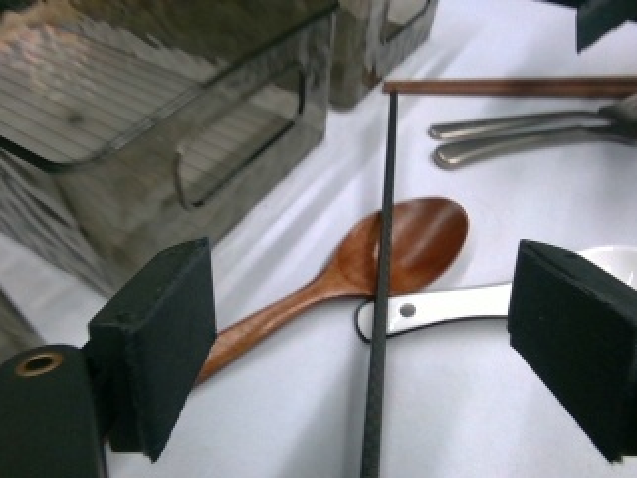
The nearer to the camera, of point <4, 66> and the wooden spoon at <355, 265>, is the wooden spoon at <355, 265>.
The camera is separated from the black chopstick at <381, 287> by 17.2 cm.
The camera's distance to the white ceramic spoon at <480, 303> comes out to 17.1 cm.
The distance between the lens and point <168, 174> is 14.8 cm.
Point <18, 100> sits 26.3 cm from the camera.
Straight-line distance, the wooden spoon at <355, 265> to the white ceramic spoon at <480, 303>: 5.2 cm.
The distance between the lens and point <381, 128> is 26.8 cm.
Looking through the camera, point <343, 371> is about 16.4 cm away.
